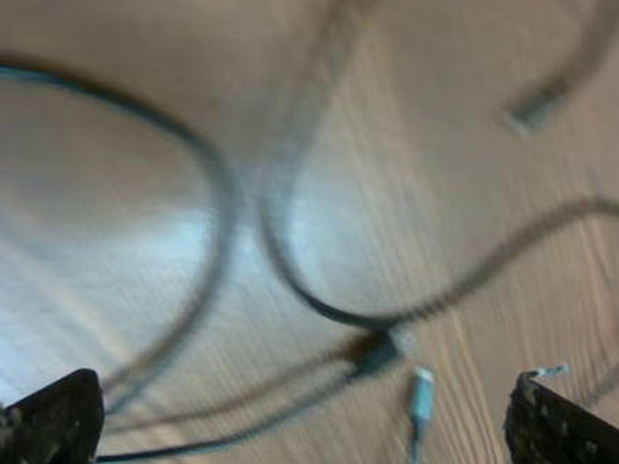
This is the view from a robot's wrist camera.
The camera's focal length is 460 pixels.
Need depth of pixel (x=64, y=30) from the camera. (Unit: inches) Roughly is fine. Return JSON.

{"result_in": 6}

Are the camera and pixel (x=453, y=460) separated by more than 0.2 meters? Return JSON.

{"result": true}

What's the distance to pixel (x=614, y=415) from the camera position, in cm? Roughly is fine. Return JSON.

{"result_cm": 38}

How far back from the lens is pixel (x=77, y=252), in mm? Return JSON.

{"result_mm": 178}

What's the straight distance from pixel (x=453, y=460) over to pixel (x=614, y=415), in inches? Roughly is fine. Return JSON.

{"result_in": 7}

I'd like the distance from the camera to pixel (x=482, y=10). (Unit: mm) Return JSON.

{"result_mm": 217}

